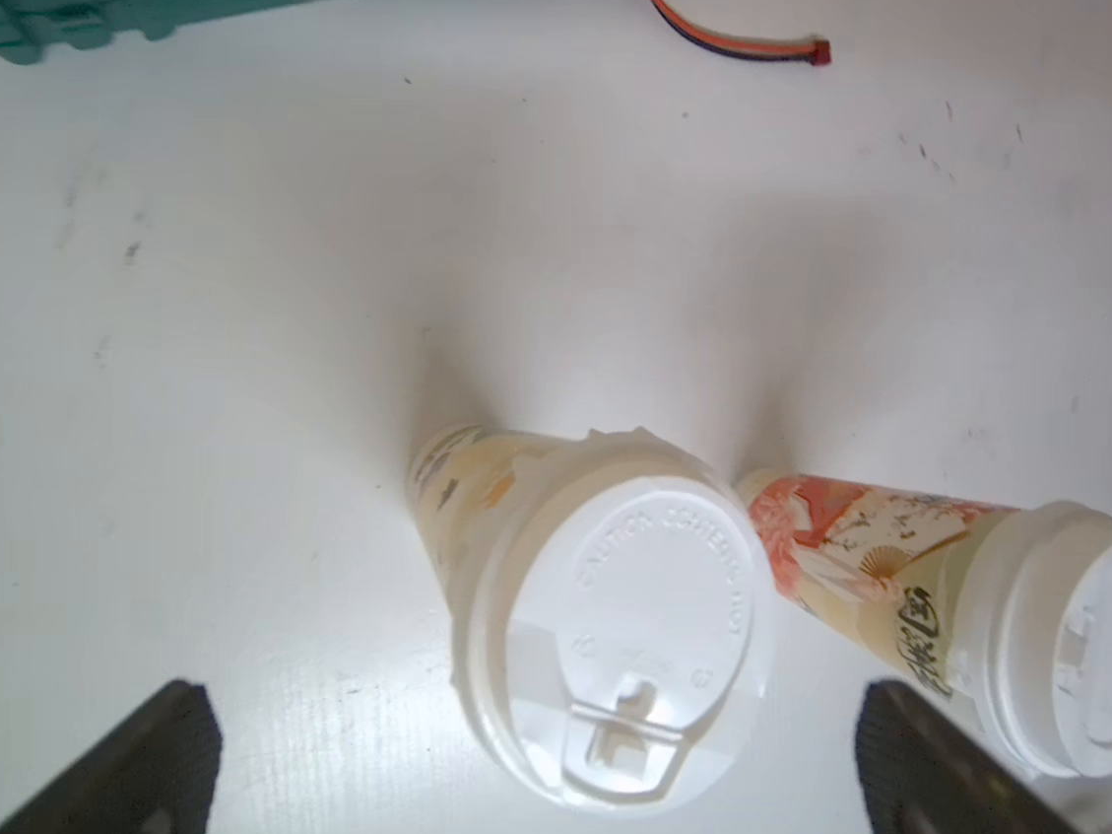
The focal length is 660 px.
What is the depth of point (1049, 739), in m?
0.217
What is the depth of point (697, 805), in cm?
37.7
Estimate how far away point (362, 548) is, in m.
0.310
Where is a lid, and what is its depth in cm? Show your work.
Pixel: (634, 636)
Endpoints: (613, 471), (639, 810)
Apparent span = sqrt((639 - 613)**2 + (810 - 471)**2) = 340 px
Physical span ~ 8.1 cm
Depth = focal length * physical span / apparent span = 660 * 8.1 / 340 = 15.7 cm
